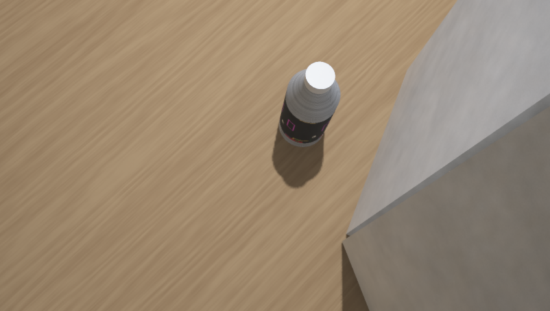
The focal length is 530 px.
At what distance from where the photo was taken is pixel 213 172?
648 millimetres

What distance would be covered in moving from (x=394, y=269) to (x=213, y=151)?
27.8 centimetres

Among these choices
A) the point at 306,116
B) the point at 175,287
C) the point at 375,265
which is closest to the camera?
the point at 375,265

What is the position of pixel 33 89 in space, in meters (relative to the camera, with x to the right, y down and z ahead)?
(-0.304, -0.084, 0.661)

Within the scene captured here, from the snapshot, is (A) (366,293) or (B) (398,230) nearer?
(B) (398,230)

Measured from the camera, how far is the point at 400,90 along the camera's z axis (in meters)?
0.691

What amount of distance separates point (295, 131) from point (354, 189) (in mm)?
109

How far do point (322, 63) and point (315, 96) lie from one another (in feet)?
0.114

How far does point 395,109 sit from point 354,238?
182 mm

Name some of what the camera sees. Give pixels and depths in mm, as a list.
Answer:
- bottle (309, 105): 557 mm

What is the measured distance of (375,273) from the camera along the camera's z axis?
1.776 ft

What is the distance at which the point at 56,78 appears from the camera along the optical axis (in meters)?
0.667

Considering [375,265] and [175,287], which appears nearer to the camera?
[375,265]

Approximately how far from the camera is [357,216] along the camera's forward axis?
0.606 meters

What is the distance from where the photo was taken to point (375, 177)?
1.955 feet

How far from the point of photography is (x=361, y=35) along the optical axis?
0.719 meters

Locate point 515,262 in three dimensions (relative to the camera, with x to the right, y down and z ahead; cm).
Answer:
(12.9, 5.7, 28.2)

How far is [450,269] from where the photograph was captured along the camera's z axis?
1.194 feet
